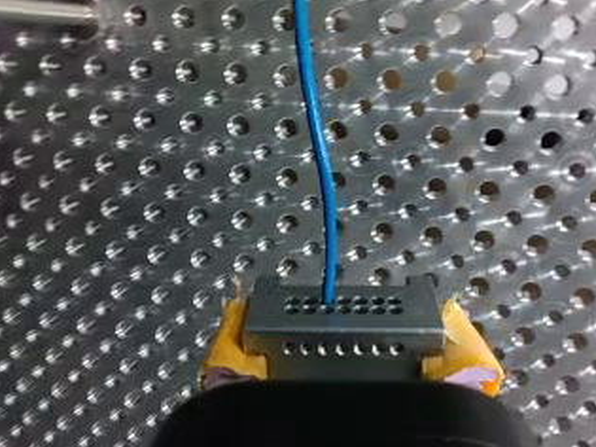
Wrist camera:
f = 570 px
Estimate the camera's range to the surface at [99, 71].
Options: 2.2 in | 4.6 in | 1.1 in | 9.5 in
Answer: 9.5 in
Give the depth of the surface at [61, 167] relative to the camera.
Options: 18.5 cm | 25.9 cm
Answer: 25.9 cm
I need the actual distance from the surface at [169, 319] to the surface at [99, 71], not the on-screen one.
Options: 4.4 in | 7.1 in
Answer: 4.4 in
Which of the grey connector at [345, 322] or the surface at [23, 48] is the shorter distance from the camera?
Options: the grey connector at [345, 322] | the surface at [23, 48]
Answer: the grey connector at [345, 322]
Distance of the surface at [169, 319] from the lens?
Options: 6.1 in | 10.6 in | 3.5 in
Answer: 10.6 in
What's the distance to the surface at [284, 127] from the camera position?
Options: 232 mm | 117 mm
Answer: 232 mm
